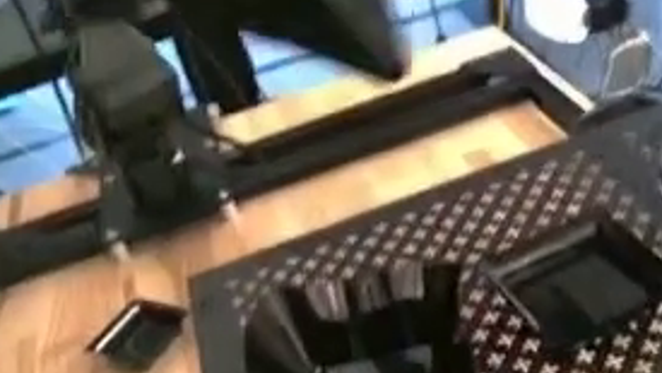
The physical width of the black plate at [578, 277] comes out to 2.4 in.
